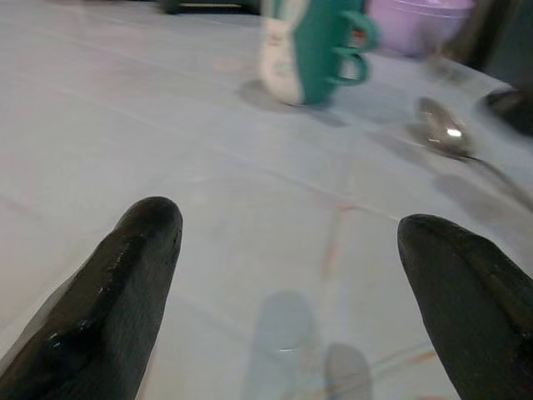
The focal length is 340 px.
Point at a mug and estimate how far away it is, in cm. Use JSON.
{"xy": [306, 39], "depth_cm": 25.8}
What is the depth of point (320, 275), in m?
0.16
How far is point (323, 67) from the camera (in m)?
0.27
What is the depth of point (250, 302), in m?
0.15
